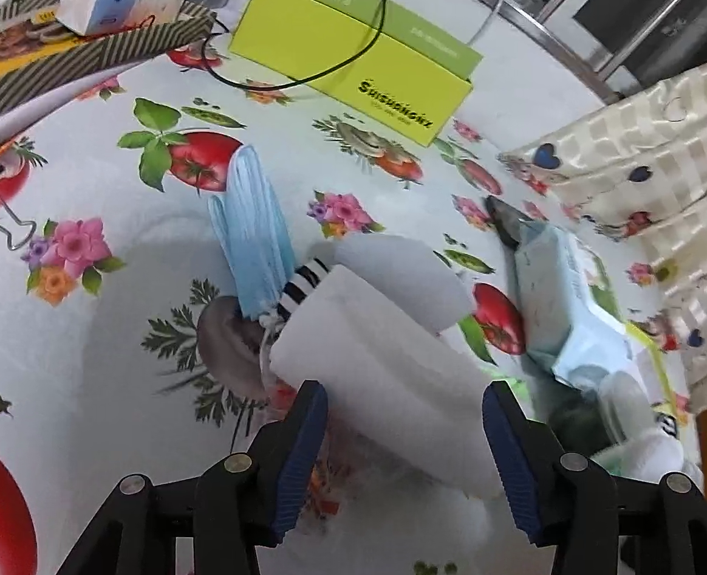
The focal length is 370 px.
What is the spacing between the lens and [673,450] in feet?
0.300

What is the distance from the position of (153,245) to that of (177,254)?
0.57 inches

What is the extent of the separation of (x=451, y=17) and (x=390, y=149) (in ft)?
0.967

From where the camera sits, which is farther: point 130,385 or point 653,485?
point 130,385

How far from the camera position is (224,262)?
19.4cm

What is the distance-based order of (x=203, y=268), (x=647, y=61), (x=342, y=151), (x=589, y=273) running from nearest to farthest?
(x=203, y=268) → (x=589, y=273) → (x=342, y=151) → (x=647, y=61)

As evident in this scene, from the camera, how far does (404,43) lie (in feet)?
1.089

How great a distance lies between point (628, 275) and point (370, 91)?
0.509 metres

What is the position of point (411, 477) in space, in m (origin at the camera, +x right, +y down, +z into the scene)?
(0.026, 0.094, 0.166)

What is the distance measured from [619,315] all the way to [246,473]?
30.3 cm

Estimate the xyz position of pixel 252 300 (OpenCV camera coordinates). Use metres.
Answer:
(-0.048, 0.006, 0.173)

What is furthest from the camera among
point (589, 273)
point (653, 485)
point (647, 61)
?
point (647, 61)

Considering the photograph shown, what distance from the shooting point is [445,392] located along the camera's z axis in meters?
0.129

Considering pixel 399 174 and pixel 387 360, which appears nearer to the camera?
pixel 387 360

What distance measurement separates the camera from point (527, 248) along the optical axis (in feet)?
1.044

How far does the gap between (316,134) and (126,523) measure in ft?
1.052

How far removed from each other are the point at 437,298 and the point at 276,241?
0.082 meters

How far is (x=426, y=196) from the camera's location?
0.339 m

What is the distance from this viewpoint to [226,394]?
0.153 meters

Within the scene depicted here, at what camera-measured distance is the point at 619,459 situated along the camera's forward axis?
0.110m

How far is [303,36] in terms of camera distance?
336 mm

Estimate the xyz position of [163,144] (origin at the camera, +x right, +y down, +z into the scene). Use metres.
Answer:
(-0.135, -0.098, 0.222)

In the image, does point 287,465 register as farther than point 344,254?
No
